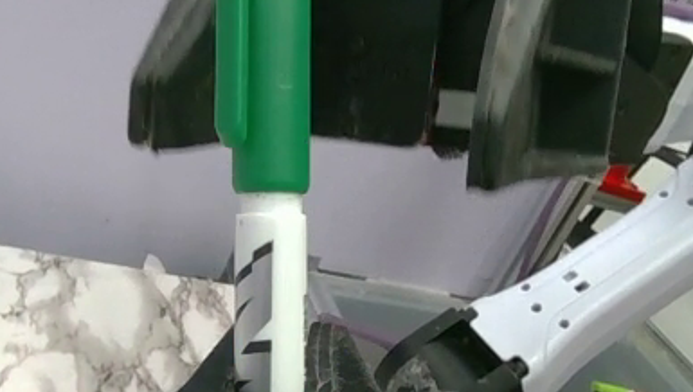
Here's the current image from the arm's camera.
Order the white pen at pixel <270, 270> and the spot at pixel <362, 290> by distance to the camera: which is closest?
[A] the white pen at pixel <270, 270>
[B] the spot at pixel <362, 290>
Answer:
A
Depth to the spot at pixel <634, 133>, please.
[A] 69.3 cm
[B] 150.7 cm
[C] 31.9 cm
Answer:
C
Estimate the real-world distance between the white pen at pixel <270, 270> and the green cap at pixel <265, 36>.
[A] 3.2 cm
[B] 12.2 cm
[C] 6.3 cm
[D] 1.7 cm
Answer:
A
How far apart are the spot at pixel <585, 121> and the spot at pixel <614, 76> in real space, point to point?
Answer:
1.2 cm
Quick one: the green cap at pixel <265, 36> or the spot at pixel <614, 76>, which is farther out from the camera?
[A] the green cap at pixel <265, 36>
[B] the spot at pixel <614, 76>
Answer:
B
